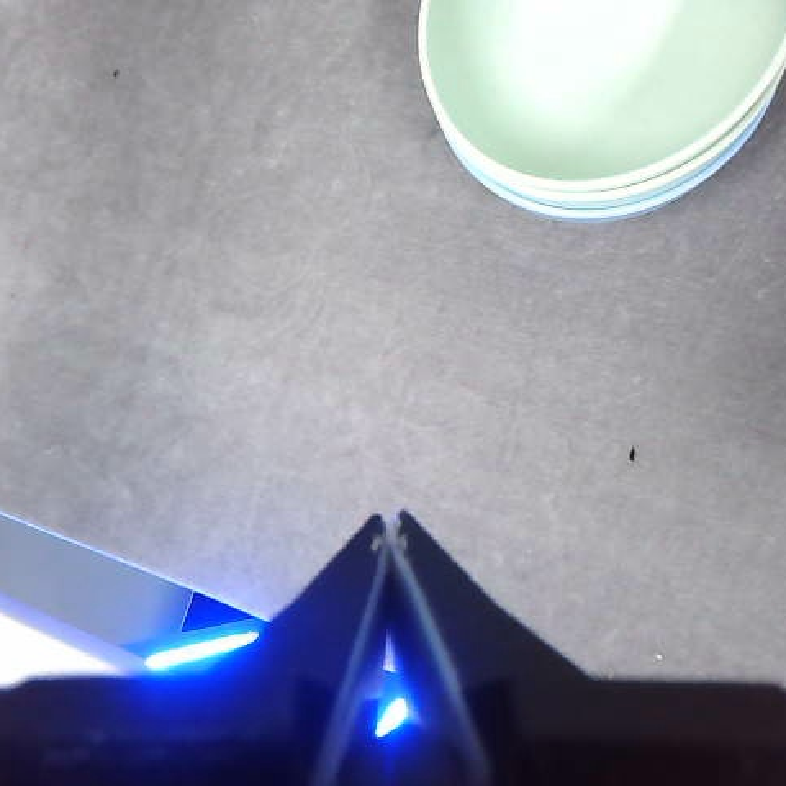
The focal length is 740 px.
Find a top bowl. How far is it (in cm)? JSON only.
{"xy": [562, 94], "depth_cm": 34.7}
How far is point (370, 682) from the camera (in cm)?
10.7
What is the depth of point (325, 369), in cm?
37.2
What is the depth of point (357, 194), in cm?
37.5
